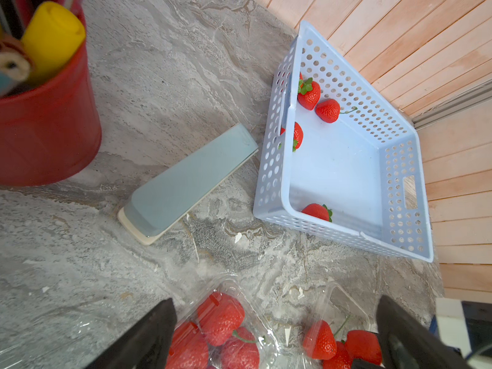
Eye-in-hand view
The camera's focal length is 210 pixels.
how much distance between gripper fingers and the strawberry near column 221, row 314
Report lengths in millimetres. Reply in plain English.
Around 117 mm, I'd say.
how much distance between gripper fingers and the red pencil cup
Report lengths in millimetres. Reply in plain English.
Around 146 mm, I'd say.
how much distance between gripper fingers and the container near column 355, row 169
Report lengths in millimetres. Reply in plain English.
Around 368 mm, I'd say.
